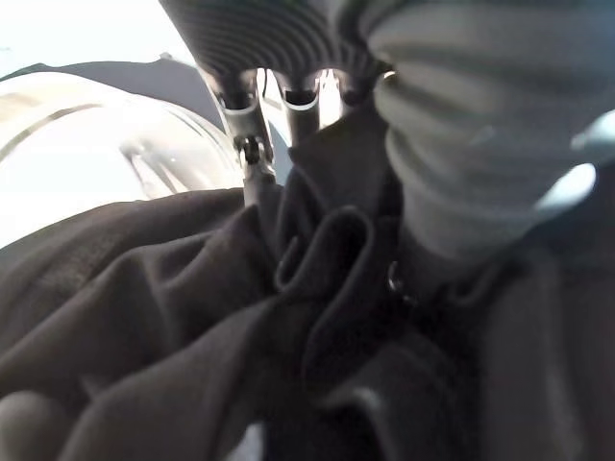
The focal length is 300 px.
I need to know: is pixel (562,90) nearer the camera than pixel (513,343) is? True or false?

true

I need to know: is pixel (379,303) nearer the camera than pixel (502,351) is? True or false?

false

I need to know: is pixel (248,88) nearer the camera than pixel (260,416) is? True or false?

false

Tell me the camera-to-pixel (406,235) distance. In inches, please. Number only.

3.0

